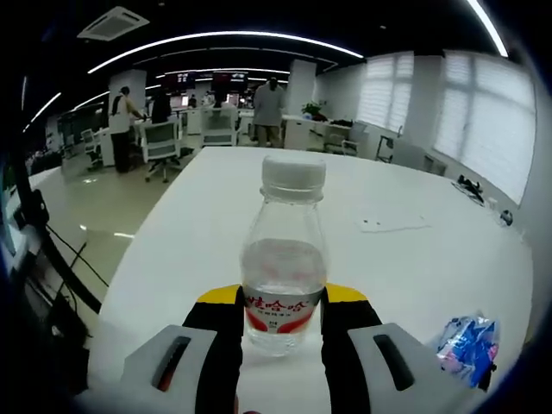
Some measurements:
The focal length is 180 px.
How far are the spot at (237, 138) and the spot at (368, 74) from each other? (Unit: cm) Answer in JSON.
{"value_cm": 342}
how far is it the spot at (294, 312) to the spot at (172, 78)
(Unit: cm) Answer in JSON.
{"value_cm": 346}
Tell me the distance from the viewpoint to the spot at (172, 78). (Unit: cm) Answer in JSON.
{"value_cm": 207}
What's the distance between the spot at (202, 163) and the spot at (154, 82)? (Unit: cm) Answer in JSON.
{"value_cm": 541}
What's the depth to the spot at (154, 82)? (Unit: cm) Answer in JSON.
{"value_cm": 332}
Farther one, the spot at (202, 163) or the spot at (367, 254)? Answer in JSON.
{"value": "spot at (202, 163)"}
